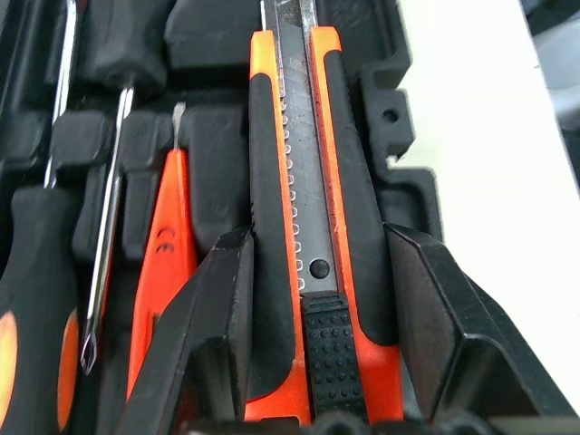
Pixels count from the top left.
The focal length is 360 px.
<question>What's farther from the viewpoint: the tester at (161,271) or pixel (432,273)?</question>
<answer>The tester at (161,271)</answer>
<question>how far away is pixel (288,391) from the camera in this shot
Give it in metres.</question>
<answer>0.084 m</answer>
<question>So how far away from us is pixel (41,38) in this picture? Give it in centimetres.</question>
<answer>13.3 cm</answer>
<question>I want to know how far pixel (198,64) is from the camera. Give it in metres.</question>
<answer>0.129 m</answer>
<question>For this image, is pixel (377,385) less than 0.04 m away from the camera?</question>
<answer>No</answer>
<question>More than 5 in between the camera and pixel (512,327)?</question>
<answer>No</answer>
